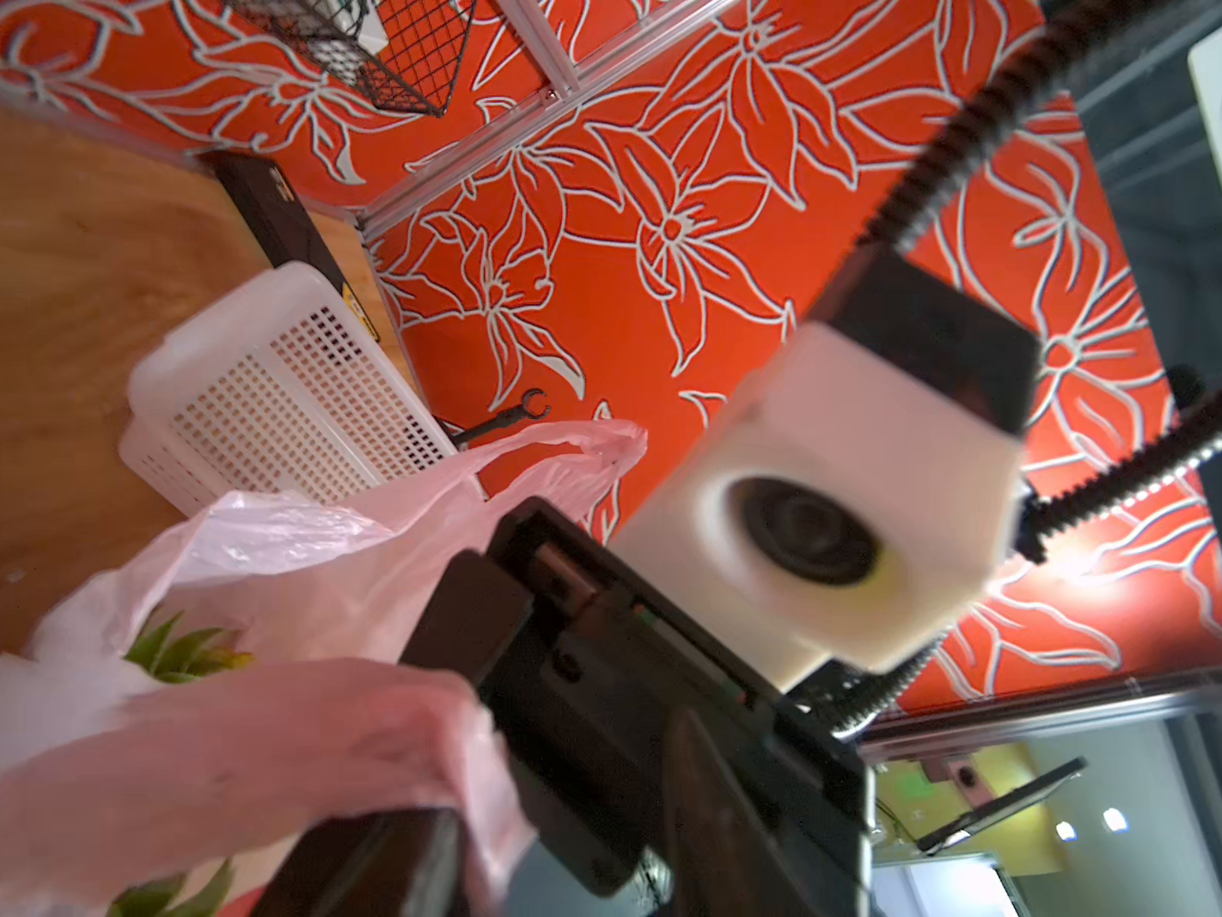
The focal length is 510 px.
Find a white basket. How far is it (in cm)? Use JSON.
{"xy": [271, 399], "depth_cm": 56.7}
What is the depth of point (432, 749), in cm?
7.9
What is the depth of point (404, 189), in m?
0.857
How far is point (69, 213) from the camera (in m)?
0.444
